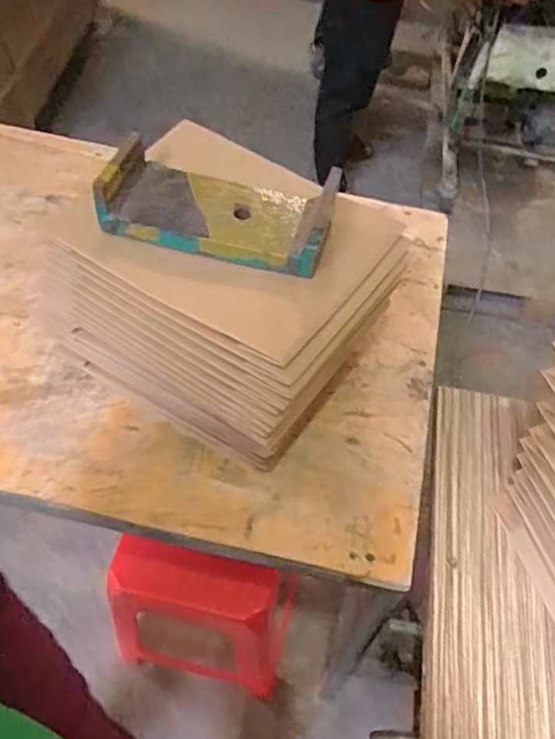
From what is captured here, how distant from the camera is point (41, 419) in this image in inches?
29.92

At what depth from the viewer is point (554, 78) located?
5.977 ft

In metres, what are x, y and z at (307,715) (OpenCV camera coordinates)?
(0.061, 0.689, 1.246)

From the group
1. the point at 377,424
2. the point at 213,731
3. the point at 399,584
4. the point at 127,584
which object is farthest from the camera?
the point at 213,731

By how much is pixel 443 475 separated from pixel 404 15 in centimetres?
209.4

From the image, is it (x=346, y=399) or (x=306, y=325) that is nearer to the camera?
(x=306, y=325)

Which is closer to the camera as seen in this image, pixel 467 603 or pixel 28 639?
pixel 28 639

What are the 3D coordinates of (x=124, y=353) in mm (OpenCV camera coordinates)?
(-170, -18, 702)

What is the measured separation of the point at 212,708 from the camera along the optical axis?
48.58 inches

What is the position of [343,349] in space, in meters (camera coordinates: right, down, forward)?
(0.065, -0.020, 0.612)

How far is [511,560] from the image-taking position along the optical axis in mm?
699

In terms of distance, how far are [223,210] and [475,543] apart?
46.5 centimetres

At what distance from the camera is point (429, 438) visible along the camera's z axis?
762 mm

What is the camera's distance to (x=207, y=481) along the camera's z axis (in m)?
0.711

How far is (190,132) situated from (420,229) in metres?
0.407

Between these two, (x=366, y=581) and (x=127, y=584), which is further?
(x=127, y=584)

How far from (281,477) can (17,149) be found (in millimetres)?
747

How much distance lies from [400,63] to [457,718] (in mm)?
2551

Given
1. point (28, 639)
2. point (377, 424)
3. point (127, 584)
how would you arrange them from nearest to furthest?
point (28, 639)
point (377, 424)
point (127, 584)

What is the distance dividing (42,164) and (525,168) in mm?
1702

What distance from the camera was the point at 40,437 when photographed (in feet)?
2.443

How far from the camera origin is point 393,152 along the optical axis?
88.53 inches

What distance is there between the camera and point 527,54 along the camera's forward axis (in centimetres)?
176.6
